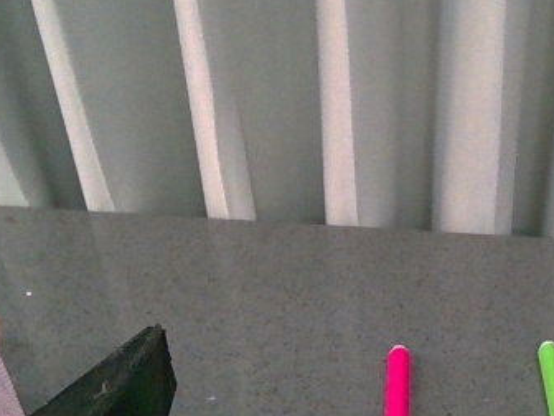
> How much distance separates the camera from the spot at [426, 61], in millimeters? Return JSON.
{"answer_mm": 596}
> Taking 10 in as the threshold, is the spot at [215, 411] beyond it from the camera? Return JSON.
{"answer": true}
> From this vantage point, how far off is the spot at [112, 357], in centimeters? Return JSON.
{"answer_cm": 9.4}
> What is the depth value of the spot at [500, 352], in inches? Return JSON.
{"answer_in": 18.6}
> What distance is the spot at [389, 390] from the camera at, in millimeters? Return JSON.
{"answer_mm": 440}
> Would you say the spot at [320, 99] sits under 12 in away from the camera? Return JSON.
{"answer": false}
